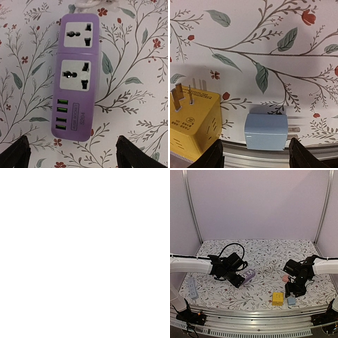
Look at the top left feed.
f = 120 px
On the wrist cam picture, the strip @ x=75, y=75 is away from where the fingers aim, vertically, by 37 mm up.
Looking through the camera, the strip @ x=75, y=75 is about 134 mm away.
